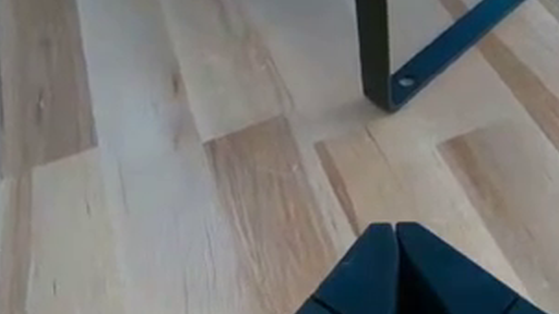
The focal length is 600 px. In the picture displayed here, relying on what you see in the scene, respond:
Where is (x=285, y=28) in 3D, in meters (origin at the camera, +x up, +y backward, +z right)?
(0.066, -0.307, 0.004)

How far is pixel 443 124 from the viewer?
252 mm

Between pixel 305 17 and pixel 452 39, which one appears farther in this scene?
pixel 305 17

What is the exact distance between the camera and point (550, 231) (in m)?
0.21

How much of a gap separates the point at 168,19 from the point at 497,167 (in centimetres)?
19.0

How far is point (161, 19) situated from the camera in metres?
0.33

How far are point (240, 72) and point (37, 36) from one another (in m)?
0.12

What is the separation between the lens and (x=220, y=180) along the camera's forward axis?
0.26 metres

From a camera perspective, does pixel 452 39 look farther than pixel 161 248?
Yes

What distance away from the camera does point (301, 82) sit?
0.28 m

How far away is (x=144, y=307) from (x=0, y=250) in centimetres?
7.0

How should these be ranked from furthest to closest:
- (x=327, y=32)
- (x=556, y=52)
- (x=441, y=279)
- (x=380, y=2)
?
1. (x=327, y=32)
2. (x=556, y=52)
3. (x=380, y=2)
4. (x=441, y=279)

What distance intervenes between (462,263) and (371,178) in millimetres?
158

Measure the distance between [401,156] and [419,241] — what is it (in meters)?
0.15

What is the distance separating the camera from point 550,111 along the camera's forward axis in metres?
0.25

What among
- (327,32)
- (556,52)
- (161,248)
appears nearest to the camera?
(161,248)

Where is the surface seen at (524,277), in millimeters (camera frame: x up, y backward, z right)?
(-43, -204, 87)

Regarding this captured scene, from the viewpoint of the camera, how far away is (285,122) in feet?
0.88

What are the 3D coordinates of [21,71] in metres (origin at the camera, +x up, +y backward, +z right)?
(0.044, -0.321, -0.131)

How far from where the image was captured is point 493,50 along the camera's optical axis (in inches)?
10.73

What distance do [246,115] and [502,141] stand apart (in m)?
0.11

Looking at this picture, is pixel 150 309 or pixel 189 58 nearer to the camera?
pixel 150 309

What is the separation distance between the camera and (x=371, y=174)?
24.3 centimetres
